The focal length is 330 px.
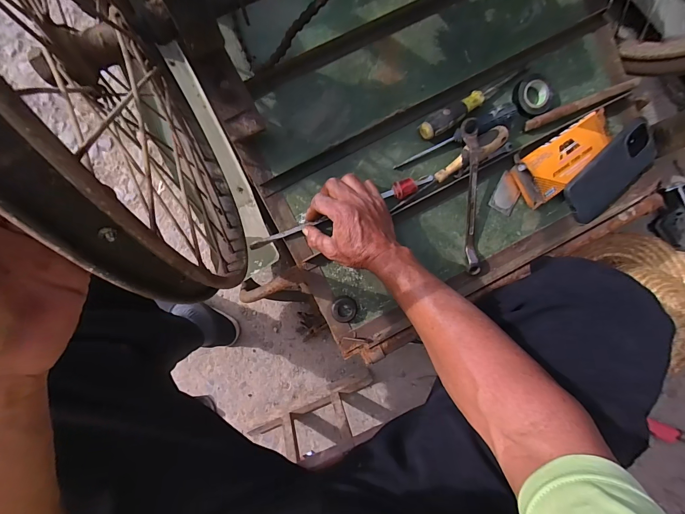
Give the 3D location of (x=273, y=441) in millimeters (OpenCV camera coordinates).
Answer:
(-157, 421, 748)

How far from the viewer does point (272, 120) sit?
45.5 cm

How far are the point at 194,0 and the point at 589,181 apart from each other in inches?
21.95

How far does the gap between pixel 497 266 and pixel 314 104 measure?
0.371 metres

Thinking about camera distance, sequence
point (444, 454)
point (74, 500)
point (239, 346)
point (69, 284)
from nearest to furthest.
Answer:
point (69, 284)
point (74, 500)
point (444, 454)
point (239, 346)

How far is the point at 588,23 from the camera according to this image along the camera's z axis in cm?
50.4

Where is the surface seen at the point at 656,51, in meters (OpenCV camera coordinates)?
(0.486, -0.319, 0.506)

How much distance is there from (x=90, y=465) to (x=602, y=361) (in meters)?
0.470

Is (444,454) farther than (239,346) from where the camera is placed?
No

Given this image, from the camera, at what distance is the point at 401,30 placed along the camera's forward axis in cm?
46.8

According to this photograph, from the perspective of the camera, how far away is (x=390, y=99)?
46.8 centimetres

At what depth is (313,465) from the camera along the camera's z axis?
1.507 ft

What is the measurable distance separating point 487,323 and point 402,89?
1.139ft

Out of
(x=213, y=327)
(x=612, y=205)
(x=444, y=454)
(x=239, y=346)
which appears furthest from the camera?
(x=239, y=346)

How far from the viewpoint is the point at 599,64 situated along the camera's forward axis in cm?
51.8

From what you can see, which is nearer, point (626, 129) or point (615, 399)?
point (615, 399)

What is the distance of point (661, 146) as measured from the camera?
2.402ft

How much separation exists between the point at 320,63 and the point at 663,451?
3.776ft

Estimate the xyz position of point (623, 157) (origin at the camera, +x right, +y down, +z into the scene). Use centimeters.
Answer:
(43.1, -15.3, 50.1)

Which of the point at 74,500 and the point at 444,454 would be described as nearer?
the point at 74,500

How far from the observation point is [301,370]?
0.759 meters

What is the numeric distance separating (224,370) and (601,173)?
810 mm

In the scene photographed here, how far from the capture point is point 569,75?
506mm
